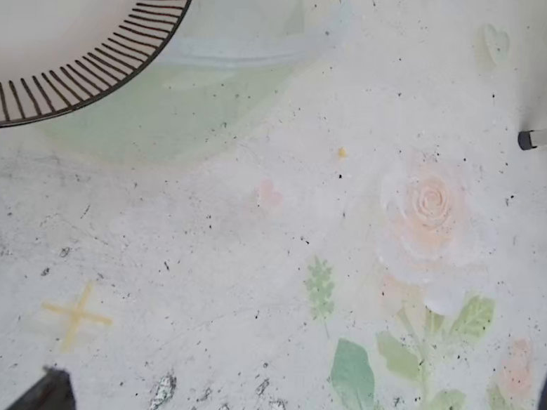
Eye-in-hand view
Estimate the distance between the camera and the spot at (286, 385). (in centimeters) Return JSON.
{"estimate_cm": 30.3}

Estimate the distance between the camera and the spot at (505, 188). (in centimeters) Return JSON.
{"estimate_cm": 39.3}

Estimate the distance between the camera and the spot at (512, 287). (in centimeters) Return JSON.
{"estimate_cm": 39.4}

